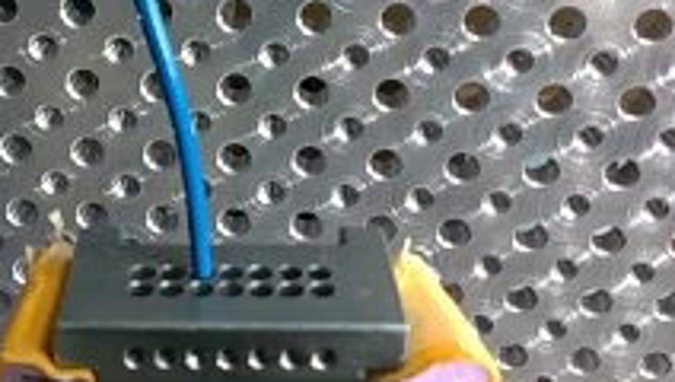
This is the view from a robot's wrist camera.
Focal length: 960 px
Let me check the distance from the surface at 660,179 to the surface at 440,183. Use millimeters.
56 mm

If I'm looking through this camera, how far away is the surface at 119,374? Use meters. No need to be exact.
0.11 m

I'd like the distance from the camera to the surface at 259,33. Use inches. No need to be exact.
9 in

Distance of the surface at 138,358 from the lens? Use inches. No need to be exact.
4 in

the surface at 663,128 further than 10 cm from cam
yes

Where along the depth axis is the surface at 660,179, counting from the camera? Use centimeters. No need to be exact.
26 cm

